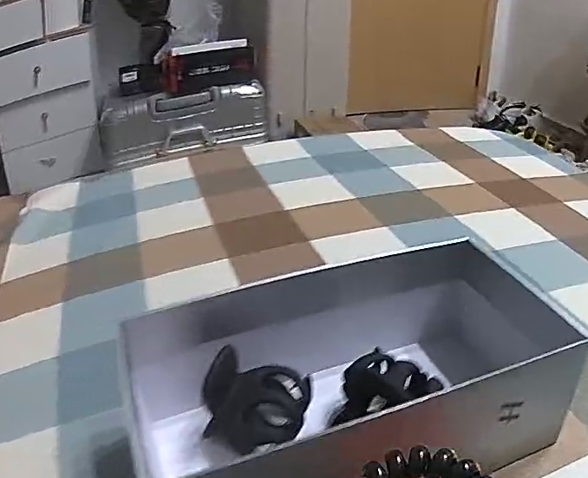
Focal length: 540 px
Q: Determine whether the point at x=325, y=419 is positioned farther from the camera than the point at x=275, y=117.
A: No
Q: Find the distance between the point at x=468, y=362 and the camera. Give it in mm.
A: ~272mm
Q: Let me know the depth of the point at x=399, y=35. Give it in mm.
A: ~2277mm
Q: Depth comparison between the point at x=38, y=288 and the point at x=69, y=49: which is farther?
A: The point at x=69, y=49
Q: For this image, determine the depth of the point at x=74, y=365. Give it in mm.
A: ~301mm
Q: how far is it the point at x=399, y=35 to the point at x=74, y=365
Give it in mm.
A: ~2286mm
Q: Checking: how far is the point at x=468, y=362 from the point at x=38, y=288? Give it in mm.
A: ~322mm
